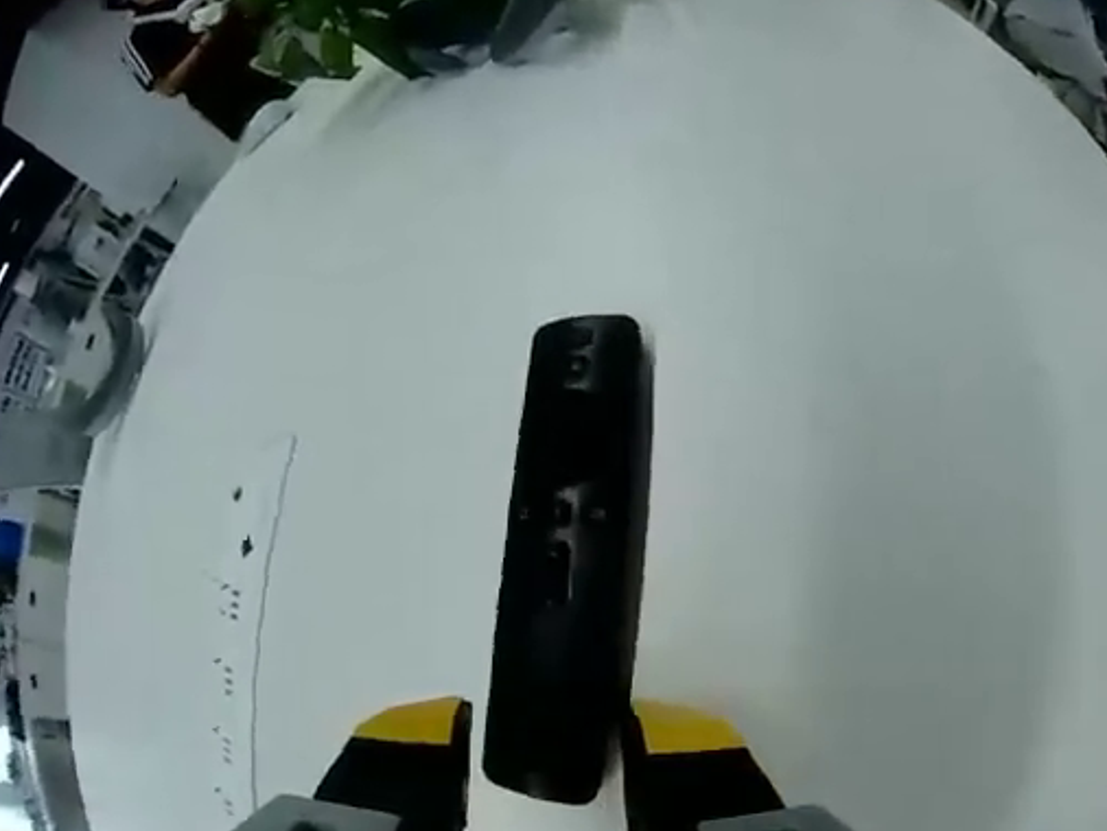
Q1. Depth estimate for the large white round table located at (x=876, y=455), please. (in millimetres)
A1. ~121 millimetres

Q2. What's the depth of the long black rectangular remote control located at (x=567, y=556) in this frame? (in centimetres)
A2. ~13.2 centimetres

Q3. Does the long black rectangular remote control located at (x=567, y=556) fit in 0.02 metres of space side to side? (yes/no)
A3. no

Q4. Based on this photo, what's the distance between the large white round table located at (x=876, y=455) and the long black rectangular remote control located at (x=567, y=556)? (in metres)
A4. ~0.103 metres

